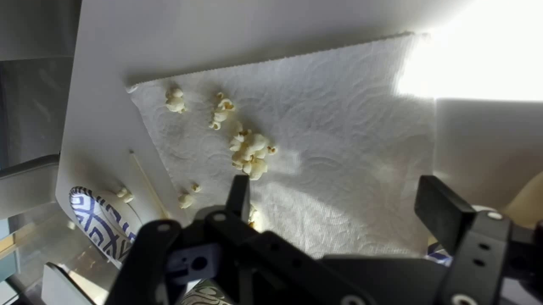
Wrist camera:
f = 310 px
From where the camera sits, does the spot at pixel (367, 25) lie nearer than the spot at pixel (144, 160)? (Y/N) Answer: Y
Guess how far the spot at pixel (504, 257) is from the lens. Answer: 8.7 centimetres
In this picture, how far from the camera is the spot at pixel (493, 25)? Answer: 14.6 centimetres
I wonder if the spot at pixel (505, 211) is further away from the camera than the spot at pixel (24, 194). (Y/N) Answer: N
What distance separates the spot at pixel (530, 107) from the camera? Answer: 15.5 centimetres
